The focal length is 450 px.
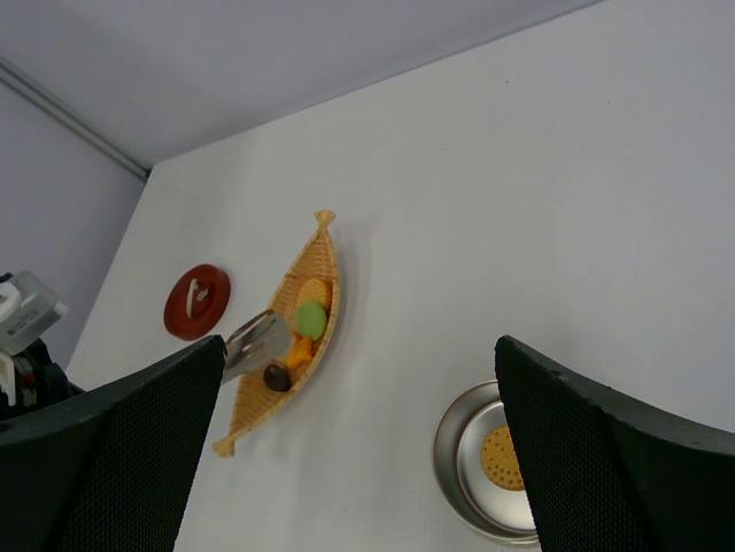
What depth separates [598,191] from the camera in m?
0.430

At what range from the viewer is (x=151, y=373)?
107mm

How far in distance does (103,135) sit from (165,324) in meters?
0.522

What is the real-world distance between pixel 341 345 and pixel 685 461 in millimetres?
450

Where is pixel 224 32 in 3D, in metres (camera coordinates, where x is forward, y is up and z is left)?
(0.671, 0.371, 0.215)

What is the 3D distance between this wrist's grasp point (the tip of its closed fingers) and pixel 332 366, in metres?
0.356

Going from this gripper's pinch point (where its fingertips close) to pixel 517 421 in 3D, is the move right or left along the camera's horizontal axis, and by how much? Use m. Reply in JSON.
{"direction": "right", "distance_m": 0.046}

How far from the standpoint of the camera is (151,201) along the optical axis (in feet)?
2.961

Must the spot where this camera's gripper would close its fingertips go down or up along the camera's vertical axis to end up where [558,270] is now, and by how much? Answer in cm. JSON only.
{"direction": "up", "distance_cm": 2.8}

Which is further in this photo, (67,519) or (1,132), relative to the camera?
(1,132)

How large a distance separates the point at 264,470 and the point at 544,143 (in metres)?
0.465

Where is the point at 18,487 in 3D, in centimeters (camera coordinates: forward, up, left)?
(6.2, -2.9, 4.8)

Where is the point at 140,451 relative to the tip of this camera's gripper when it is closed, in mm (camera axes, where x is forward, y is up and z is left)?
(-54, -16, 44)

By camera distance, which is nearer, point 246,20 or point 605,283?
point 605,283

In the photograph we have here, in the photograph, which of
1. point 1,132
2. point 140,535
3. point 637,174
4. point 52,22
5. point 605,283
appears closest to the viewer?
point 140,535

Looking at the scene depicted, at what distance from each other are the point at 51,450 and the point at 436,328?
403 millimetres

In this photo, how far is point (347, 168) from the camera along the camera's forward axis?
634 millimetres

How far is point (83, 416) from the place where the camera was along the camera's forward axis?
8.1 centimetres

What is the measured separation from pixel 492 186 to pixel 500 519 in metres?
0.326

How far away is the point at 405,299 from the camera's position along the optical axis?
48.7 cm

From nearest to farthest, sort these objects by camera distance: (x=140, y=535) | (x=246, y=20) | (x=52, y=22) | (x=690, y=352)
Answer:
(x=140, y=535) < (x=690, y=352) < (x=246, y=20) < (x=52, y=22)

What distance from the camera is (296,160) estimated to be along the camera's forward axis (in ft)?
2.312

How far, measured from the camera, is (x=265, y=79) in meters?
0.737

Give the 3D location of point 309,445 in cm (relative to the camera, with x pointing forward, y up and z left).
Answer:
(46.5, -17.2, 6.0)

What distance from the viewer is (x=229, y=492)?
49.0 centimetres

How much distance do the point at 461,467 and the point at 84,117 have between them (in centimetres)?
95.5

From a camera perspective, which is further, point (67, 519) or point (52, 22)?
point (52, 22)
